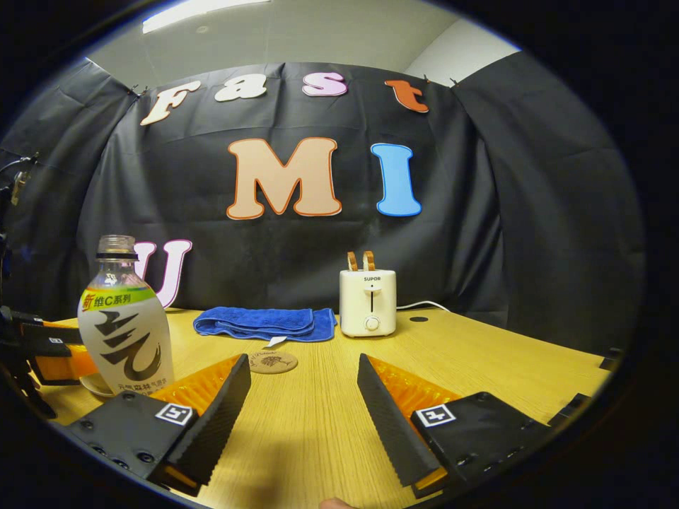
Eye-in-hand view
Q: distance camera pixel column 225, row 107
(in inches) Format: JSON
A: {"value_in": 25.2}
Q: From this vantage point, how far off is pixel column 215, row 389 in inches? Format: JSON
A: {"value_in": 3.3}
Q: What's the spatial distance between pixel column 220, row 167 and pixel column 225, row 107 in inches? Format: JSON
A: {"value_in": 14.2}
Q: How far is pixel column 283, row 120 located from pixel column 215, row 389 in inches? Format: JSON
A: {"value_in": 34.2}
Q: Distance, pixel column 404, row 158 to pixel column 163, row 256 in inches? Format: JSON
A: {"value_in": 35.5}
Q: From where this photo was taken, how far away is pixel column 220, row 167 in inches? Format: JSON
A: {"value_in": 24.5}
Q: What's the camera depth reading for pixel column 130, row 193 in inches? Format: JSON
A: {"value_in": 20.6}
